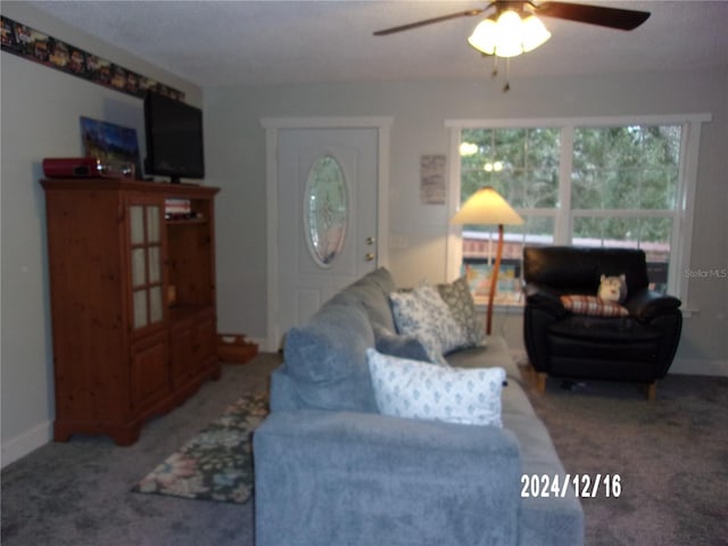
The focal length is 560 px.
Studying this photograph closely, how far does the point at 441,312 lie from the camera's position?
3.13m

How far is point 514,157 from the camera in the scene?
4586 millimetres

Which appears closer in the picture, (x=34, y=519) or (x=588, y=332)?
(x=34, y=519)

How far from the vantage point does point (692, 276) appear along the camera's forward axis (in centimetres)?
440

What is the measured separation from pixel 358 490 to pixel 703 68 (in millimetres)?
4208

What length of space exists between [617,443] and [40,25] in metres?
3.85

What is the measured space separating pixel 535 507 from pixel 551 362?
2395 millimetres

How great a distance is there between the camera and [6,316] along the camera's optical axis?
110 inches

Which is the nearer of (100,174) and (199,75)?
(100,174)

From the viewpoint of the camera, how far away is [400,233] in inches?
186

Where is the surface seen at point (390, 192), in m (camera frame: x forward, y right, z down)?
(4.69, 0.23, -0.68)

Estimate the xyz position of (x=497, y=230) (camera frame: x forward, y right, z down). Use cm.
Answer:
(474, 114, -36)

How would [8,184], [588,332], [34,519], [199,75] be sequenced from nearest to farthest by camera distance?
[34,519], [8,184], [588,332], [199,75]

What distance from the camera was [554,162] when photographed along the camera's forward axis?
454 cm

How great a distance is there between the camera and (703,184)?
14.1ft

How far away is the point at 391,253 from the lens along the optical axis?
474 centimetres

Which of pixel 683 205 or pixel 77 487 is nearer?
pixel 77 487

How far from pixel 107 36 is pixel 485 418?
3205 mm

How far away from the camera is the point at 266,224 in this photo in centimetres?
486

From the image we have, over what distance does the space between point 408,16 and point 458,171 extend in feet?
5.85

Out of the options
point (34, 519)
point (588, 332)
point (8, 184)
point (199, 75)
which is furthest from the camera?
point (199, 75)

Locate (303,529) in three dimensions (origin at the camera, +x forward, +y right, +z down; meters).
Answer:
(1.69, -0.18, 0.78)

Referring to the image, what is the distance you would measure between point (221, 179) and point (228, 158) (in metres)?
0.19
